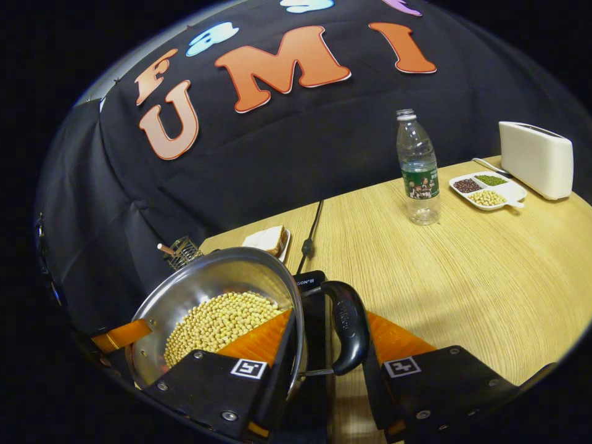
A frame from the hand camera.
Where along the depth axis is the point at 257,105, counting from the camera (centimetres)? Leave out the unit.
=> 51.0
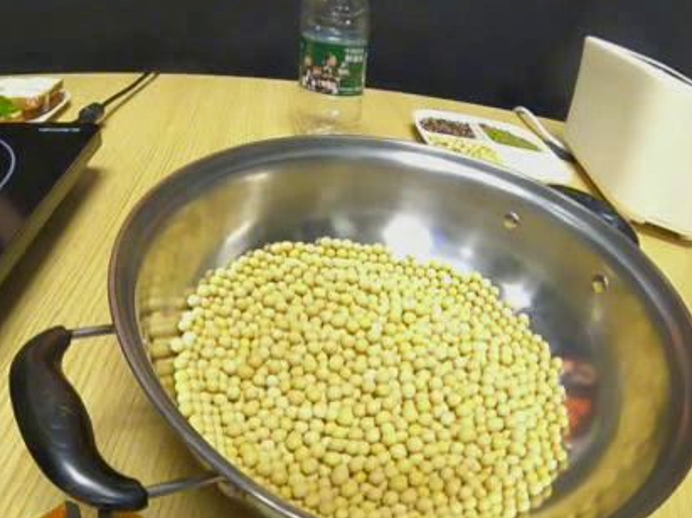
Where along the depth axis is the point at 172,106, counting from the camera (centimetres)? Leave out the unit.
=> 58.7
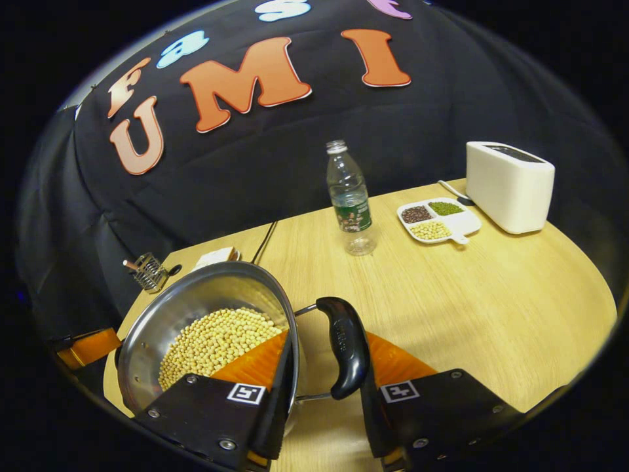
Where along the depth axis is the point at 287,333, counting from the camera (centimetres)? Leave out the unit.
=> 13.4
